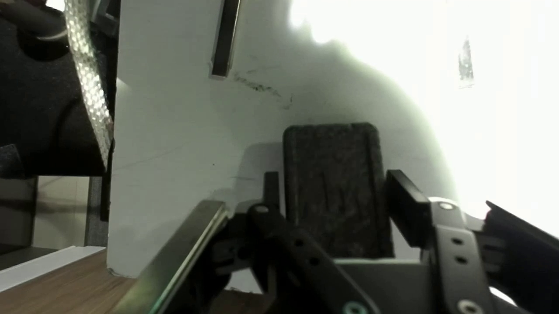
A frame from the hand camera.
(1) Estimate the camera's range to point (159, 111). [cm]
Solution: 21.7
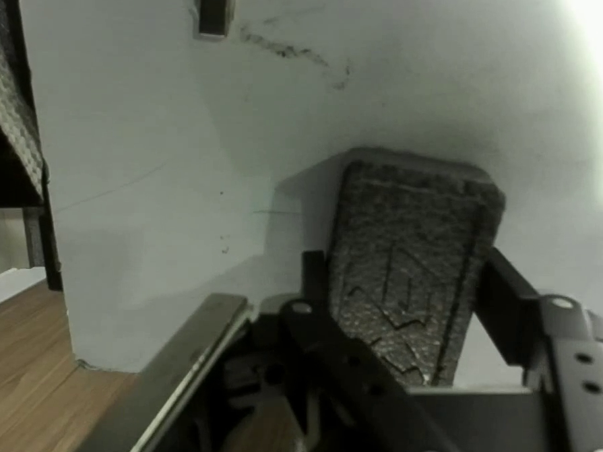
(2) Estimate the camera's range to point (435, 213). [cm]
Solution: 15.1
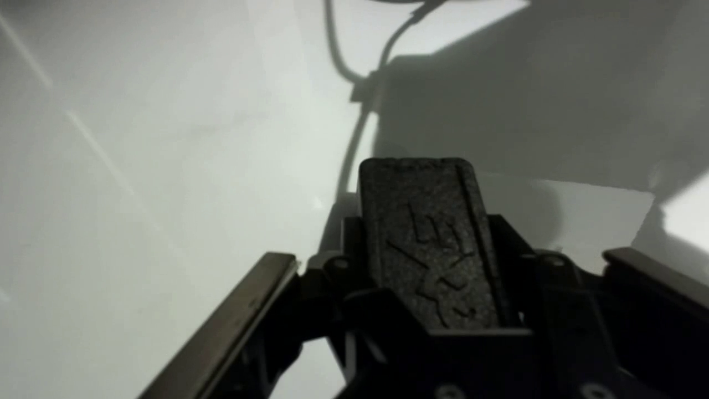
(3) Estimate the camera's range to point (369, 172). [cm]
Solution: 16.8
